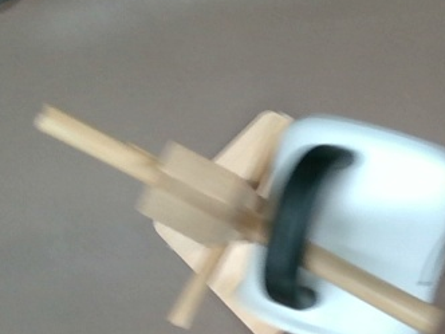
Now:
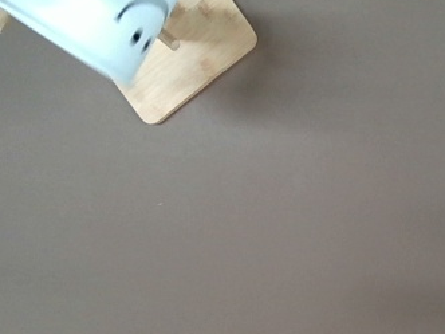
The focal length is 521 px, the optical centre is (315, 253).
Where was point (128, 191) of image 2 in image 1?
out of view
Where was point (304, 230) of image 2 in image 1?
out of view
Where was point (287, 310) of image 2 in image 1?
out of view
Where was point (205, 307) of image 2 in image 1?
out of view
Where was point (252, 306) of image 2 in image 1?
out of view
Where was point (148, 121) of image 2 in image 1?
out of view
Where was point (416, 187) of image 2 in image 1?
out of view
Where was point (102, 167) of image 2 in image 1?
out of view
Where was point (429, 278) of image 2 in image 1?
out of view
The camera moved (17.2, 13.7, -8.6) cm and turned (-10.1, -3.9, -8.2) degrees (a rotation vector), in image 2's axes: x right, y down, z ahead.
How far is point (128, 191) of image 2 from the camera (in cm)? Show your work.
Match in image 1: out of view, so can't triangulate
Depth by eye ~ 61.6 cm
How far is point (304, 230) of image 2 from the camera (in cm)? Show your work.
Match in image 1: out of view, so can't triangulate
Depth by eye ~ 60.9 cm
